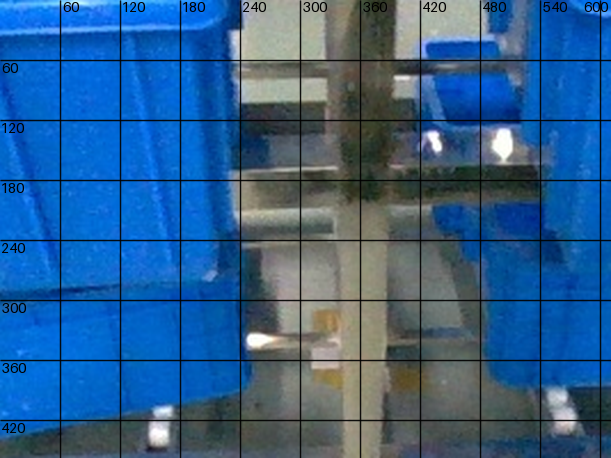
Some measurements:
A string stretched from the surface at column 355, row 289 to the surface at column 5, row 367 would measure 39.9cm.
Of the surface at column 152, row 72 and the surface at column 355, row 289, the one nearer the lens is the surface at column 152, row 72.
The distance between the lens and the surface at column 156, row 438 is 98.2cm.
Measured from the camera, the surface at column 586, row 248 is 51.0cm away.
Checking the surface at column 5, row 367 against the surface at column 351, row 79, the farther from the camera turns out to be the surface at column 5, row 367.
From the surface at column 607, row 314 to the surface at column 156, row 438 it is 49.3cm.
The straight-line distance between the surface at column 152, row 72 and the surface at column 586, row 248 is 24.9cm.
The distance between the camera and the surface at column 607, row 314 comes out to 93.8cm.
